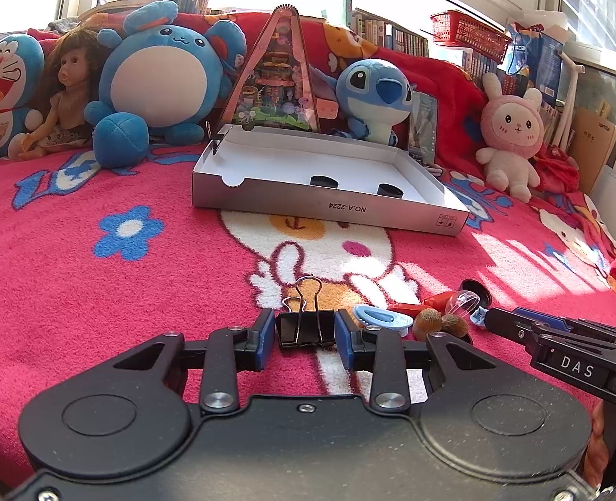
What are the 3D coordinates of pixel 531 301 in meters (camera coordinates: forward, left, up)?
(0.243, -0.238, -0.057)

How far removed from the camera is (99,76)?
0.315 metres

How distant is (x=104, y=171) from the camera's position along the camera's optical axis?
11.38 inches

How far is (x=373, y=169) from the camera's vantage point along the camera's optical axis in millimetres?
446

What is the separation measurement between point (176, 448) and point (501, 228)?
471 millimetres

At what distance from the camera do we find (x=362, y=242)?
0.270m

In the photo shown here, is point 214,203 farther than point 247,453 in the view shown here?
Yes

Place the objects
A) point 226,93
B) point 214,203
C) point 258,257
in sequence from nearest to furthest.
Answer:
point 258,257 → point 214,203 → point 226,93

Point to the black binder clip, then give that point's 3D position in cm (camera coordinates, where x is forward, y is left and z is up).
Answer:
[305,333], at (16.0, 0.1, -4.7)

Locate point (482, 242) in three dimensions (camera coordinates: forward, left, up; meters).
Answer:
(0.328, -0.224, 0.009)

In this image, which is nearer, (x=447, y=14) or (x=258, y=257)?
(x=258, y=257)

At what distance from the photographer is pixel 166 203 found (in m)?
0.260

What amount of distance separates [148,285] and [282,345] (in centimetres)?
10.0

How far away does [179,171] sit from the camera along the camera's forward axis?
1.046ft

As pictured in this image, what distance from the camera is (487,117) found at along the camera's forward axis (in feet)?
1.771

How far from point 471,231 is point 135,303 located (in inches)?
15.01

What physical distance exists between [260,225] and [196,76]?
28.0 centimetres

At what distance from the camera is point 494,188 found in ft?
1.786
